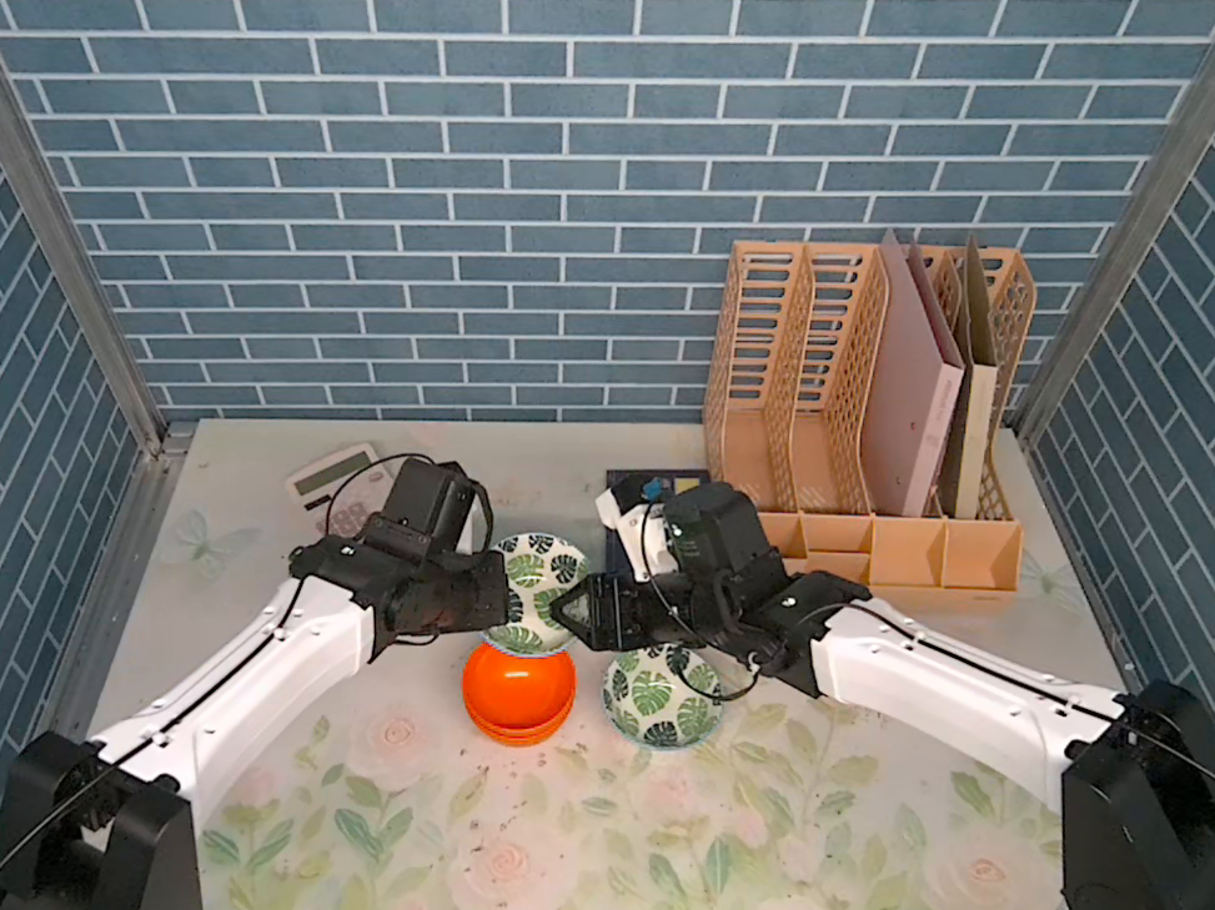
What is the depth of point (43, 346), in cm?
102.3
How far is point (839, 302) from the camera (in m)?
1.116
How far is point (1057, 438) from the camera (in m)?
1.233
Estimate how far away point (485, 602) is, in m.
0.778
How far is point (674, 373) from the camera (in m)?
1.204
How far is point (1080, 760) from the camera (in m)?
0.471
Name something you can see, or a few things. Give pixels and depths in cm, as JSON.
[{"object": "pink folder", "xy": [910, 435], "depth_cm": 97.5}, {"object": "tan folder", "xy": [975, 441], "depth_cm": 94.8}]
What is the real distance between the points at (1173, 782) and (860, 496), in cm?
68.0
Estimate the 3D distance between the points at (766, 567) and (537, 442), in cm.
58.6
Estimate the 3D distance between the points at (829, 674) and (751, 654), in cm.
5.9
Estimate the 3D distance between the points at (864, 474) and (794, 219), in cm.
34.4
